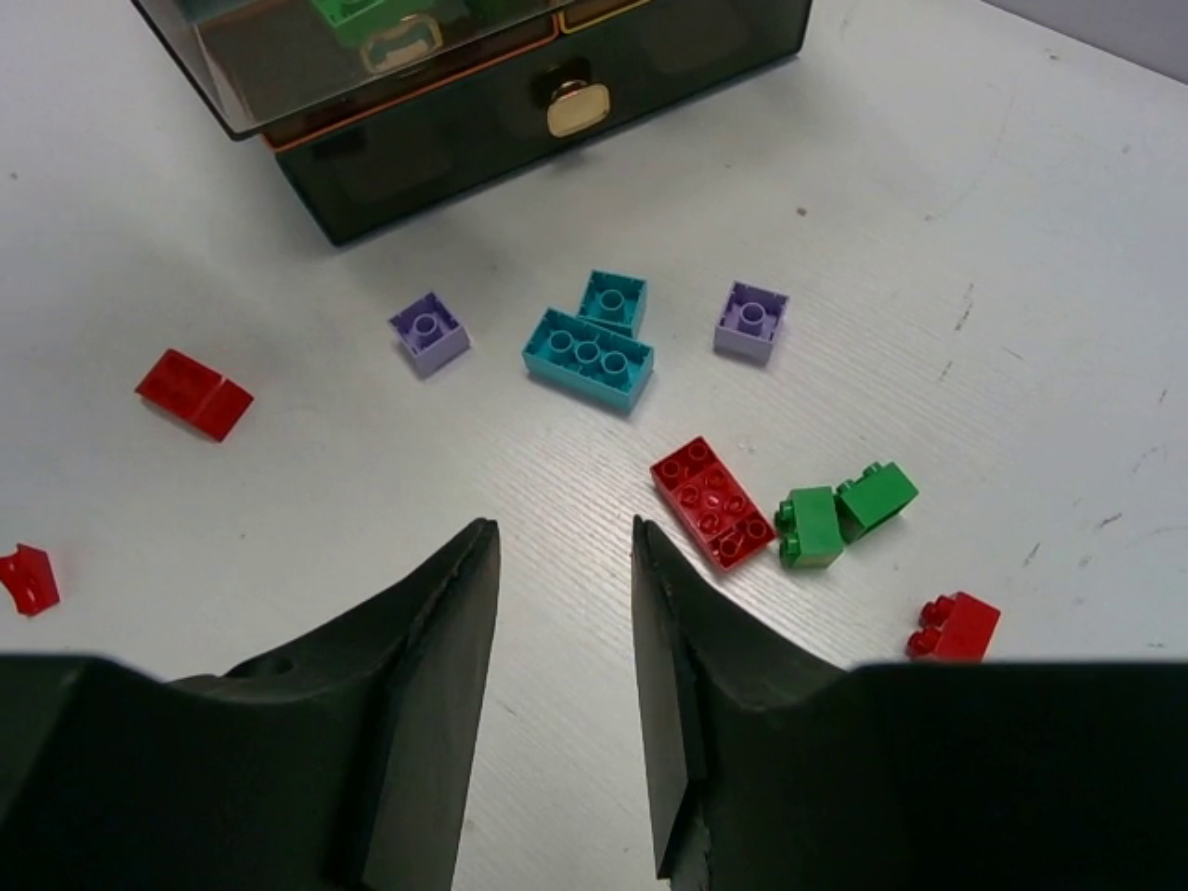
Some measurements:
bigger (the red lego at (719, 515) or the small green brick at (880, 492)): the red lego
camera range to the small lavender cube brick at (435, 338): 40.3 centimeters
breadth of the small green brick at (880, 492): 2.2 centimeters
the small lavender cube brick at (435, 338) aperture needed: 3.2 centimeters
